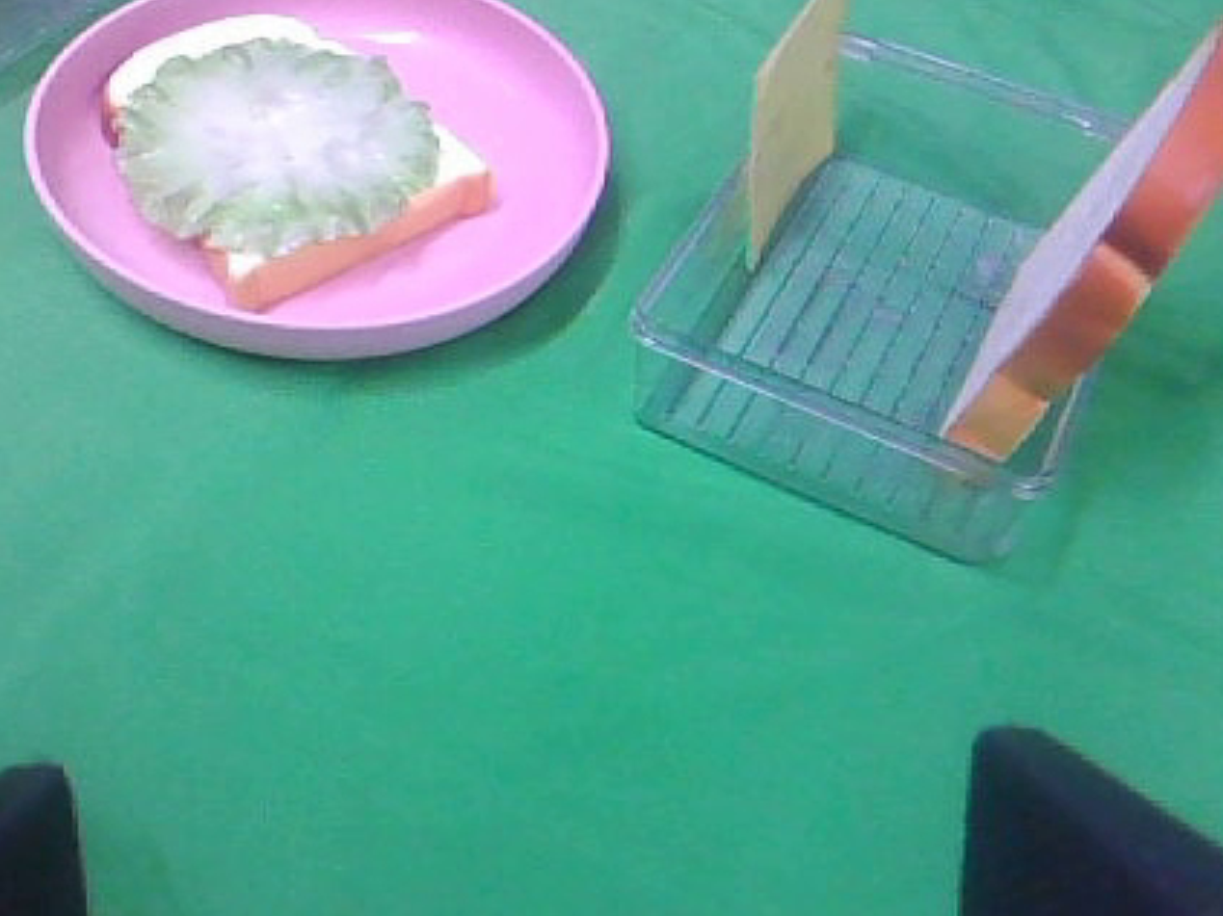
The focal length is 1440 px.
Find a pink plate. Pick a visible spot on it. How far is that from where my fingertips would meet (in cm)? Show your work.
Where the fingertips would meet: pixel (505, 844), depth: about 12.0 cm
Pink plate: pixel (492, 73), depth: about 57.4 cm
Ahead = object depth - fingertip depth = 57.4 - 12.0 = 45.4 cm
Right of the fingertips: about -0.4 cm
Down from the fingertips: about -18.9 cm
Straight-line distance = sqrt(ahead^2 + right^2 + down^2) = sqrt(45.4^2 + (-0.4)^2 + (-18.9)^2) = 49.2 cm
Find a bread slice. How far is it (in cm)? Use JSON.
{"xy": [255, 278], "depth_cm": 48.0}
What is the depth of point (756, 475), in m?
0.464
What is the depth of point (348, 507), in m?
0.442
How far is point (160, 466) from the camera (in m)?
0.446
